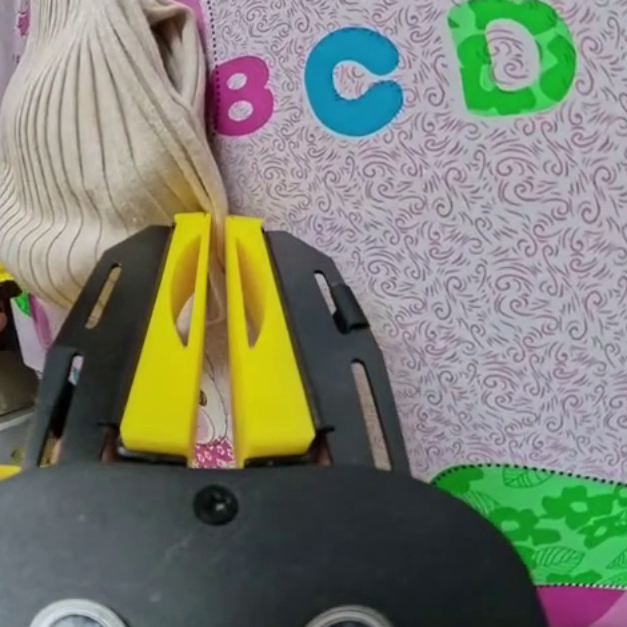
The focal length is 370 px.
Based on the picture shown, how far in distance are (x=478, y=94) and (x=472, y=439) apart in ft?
0.425

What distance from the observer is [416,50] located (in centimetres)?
10.8

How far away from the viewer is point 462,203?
124 mm

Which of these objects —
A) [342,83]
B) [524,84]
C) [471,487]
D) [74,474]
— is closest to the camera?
[74,474]

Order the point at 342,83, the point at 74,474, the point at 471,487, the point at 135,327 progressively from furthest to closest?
the point at 471,487
the point at 342,83
the point at 135,327
the point at 74,474

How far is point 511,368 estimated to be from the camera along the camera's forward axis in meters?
0.135

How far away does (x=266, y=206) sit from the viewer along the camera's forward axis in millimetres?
169

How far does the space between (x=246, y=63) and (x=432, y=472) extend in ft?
0.677

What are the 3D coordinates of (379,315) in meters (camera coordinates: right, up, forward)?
(0.027, -0.001, 0.158)

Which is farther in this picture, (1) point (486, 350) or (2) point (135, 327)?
(1) point (486, 350)

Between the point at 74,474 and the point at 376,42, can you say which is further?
the point at 376,42

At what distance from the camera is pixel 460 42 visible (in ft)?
0.327

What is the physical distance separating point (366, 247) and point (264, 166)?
59 mm

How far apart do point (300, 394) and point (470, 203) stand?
8.9cm

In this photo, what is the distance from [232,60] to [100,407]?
0.162 metres

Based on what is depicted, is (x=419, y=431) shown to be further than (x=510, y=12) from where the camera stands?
Yes

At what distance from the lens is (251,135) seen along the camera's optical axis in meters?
0.158

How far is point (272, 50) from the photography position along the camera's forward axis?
13.4 cm

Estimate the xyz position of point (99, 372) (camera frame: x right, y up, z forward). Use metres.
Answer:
(-0.041, -0.014, 0.066)

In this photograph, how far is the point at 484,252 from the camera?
127 millimetres

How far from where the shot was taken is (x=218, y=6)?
0.137m

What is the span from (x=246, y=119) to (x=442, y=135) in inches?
3.58

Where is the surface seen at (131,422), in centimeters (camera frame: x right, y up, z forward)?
(-3.1, -2.1, 6.2)
